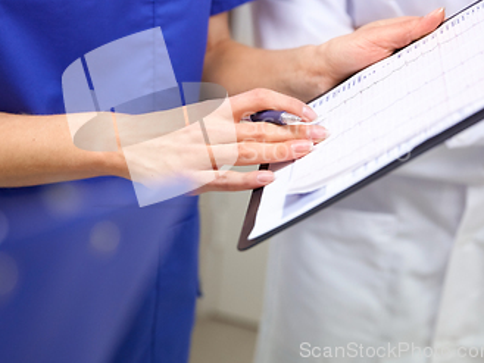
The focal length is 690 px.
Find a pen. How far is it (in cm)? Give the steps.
Location: (275, 118)
Opposite edges: (250, 116), (305, 122)
Size in pixels = sqrt((305 - 250)^2 + (122 - 116)^2) = 55 px
Physical size: about 4.3 cm
Distance from the camera = focal length * physical size / size in pixels = 690 * 4.3 / 55 = 53.9 cm
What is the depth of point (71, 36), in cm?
57.6
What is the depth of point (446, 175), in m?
0.737
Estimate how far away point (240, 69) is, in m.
0.710
